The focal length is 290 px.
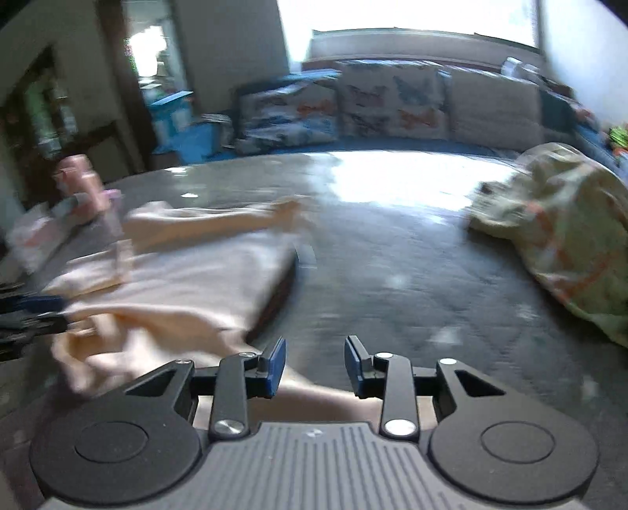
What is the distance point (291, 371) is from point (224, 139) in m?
1.688

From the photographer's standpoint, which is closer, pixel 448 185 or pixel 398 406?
pixel 398 406

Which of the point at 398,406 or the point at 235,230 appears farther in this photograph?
the point at 235,230

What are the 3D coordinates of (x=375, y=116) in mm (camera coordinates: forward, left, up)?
(1431, -340, 865)

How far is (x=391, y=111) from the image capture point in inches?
54.77

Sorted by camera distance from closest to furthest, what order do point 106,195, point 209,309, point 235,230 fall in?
1. point 209,309
2. point 235,230
3. point 106,195

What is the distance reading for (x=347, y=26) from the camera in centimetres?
178.7

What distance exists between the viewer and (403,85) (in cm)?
130.8

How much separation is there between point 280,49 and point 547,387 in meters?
2.075

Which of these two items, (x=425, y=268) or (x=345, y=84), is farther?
(x=345, y=84)

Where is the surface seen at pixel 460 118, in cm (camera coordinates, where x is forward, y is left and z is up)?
(131.7, -81.7, 85.7)

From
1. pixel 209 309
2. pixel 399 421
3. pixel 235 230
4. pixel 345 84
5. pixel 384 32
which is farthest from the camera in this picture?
pixel 384 32

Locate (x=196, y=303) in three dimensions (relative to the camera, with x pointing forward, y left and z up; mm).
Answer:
(275, 117, -31)

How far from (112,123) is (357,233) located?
2859 millimetres

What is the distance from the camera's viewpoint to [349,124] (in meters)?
1.499

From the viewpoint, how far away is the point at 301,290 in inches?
10.71

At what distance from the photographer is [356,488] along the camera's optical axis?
1.53 inches

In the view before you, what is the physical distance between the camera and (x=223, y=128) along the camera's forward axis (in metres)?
1.531

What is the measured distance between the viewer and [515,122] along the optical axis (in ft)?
3.893

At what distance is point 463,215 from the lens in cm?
32.3

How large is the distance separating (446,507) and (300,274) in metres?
0.261

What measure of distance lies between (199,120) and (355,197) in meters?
1.666

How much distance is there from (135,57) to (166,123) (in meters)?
1.006
